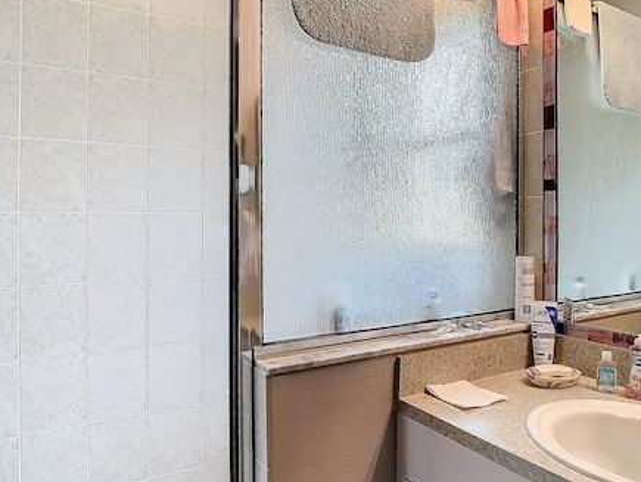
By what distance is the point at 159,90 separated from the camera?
6.84ft

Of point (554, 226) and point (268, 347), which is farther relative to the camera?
point (554, 226)

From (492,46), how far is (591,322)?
34.6 inches

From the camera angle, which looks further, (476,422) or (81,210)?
(81,210)

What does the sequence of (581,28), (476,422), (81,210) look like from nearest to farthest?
(476,422), (581,28), (81,210)

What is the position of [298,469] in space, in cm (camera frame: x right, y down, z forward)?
(-5, 52, 119)

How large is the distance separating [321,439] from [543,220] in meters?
0.93

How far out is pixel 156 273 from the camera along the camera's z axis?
2.10m

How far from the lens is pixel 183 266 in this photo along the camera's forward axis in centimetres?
216

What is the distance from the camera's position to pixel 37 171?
1887mm

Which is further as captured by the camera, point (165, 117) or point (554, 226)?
point (165, 117)

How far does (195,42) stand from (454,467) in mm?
1844

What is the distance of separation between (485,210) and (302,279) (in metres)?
0.65

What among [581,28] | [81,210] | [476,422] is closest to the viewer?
[476,422]

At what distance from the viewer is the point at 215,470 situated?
2.24 metres

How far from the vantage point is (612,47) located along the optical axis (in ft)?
4.63

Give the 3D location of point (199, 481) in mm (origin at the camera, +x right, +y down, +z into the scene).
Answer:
(-493, 995, 2214)

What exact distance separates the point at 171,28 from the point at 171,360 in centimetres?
131

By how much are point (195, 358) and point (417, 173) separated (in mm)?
1294

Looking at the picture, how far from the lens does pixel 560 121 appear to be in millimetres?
1524

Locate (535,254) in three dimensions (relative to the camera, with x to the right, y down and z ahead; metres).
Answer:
(0.68, 0.04, 1.59)

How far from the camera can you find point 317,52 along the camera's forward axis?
1264 mm

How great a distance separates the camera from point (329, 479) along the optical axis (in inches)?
48.4
